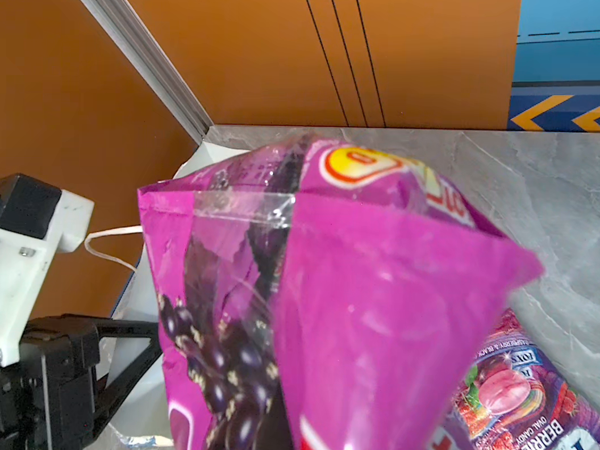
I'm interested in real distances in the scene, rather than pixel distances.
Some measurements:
Now find how far the point at (483,121) is from the point at (392,428).
0.634 m
Kindly provide the distance between the point at (590,191) and the point at (125,145).
0.744 m
Estimate how far from the lens the point at (125,145) is.
0.704 m
